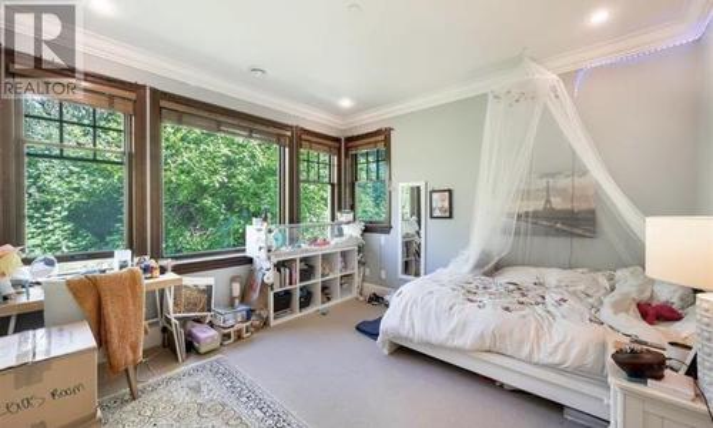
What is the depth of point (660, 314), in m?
2.084
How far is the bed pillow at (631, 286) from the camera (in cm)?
240.0
